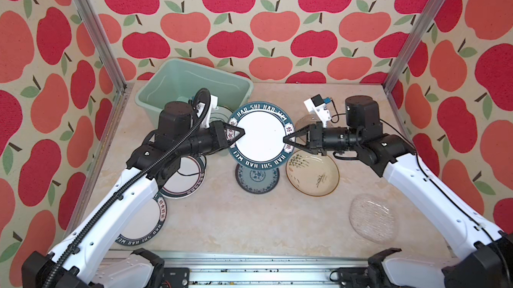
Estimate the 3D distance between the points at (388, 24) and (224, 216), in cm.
90.7
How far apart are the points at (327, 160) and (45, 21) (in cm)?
96.6
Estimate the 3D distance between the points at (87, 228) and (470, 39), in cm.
108.2
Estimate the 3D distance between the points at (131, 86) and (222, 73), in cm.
49.6
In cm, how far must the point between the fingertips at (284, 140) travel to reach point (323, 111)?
12.1
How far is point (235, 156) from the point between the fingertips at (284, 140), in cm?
13.6
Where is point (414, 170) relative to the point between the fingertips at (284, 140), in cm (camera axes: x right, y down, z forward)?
20.5, 3.3, -20.8
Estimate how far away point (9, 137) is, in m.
0.665
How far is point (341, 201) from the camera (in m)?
0.905
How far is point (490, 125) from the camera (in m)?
0.756
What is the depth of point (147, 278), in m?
0.631
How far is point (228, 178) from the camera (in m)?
0.951
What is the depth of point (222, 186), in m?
0.938
